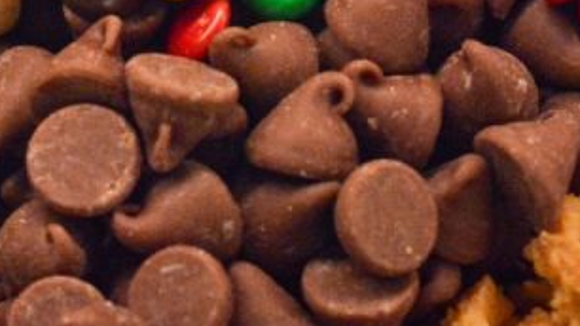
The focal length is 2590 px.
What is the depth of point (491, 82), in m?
0.227
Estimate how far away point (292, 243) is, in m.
0.223
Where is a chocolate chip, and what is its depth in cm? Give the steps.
Position in the image: (182, 215)
Edges: (110, 222), (237, 209)
Apparent size = sqrt((237 - 110)^2 + (222 - 209)^2) = 128 px
Actual size: about 1.1 cm
Depth = focal length * actual size / apparent size = 2590 * 1.1 / 128 = 22.3 cm
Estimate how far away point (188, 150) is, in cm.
22.5
